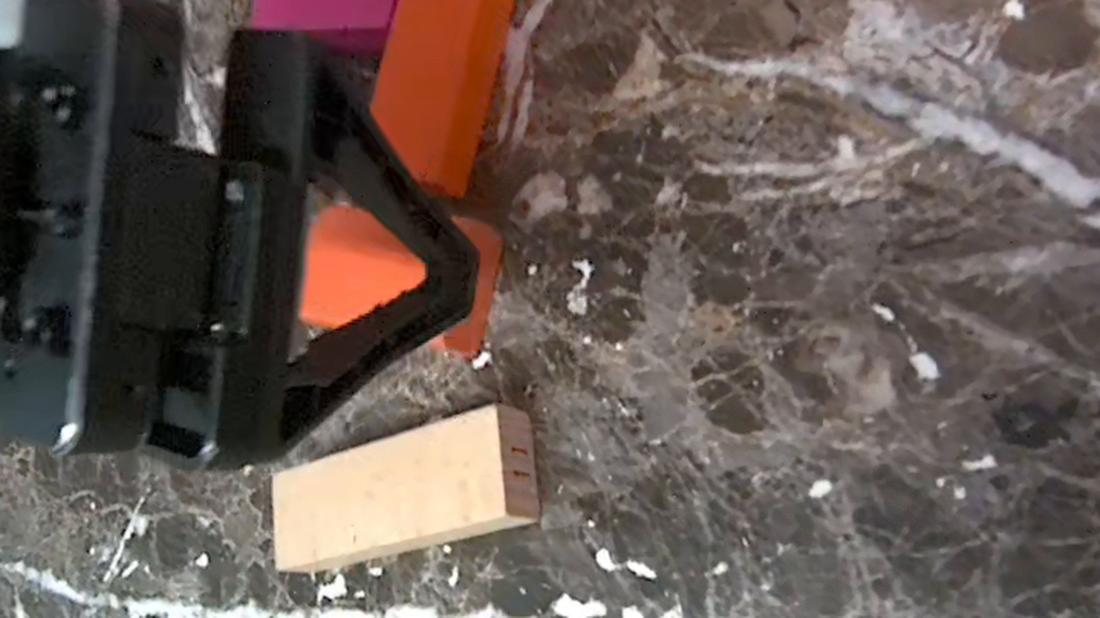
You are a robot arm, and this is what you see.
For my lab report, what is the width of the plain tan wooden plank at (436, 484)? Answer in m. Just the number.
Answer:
0.026
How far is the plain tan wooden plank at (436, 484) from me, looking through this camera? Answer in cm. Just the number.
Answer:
24.3
